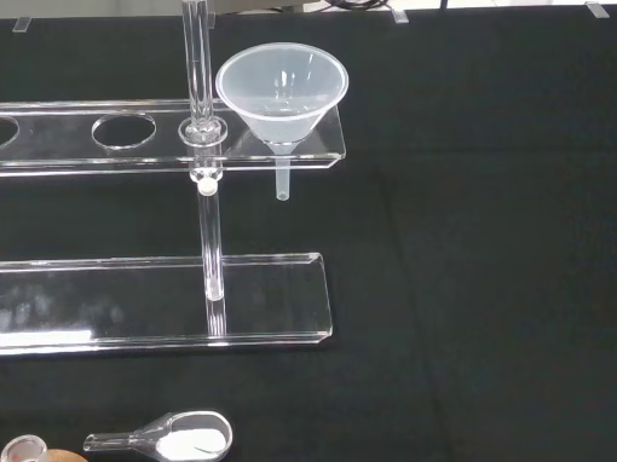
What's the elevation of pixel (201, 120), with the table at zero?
7.6 in
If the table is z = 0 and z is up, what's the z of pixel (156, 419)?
0.0 in
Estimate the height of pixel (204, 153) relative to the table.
7.1 in
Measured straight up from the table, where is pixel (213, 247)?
2.7 in
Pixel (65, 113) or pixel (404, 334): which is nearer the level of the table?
Pixel (404, 334)
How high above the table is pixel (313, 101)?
7.9 in
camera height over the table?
19.3 in
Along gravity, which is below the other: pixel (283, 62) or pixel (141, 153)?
Pixel (141, 153)
